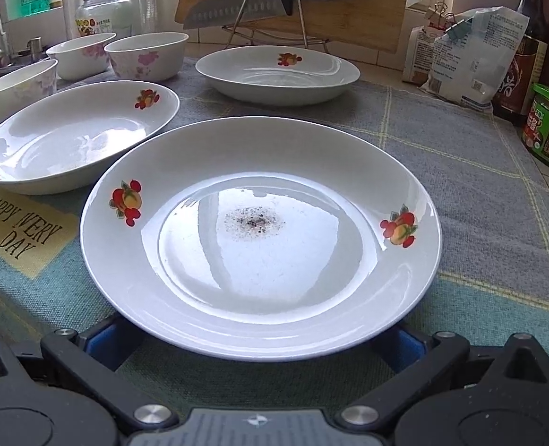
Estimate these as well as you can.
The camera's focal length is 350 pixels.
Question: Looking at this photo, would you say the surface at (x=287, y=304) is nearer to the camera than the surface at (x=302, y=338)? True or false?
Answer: false

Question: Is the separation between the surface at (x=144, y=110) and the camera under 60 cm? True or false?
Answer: true

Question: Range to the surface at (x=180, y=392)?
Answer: 12.3 cm

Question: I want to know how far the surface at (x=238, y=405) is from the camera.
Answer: 12.1 cm

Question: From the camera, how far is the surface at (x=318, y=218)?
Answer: 19.7 cm

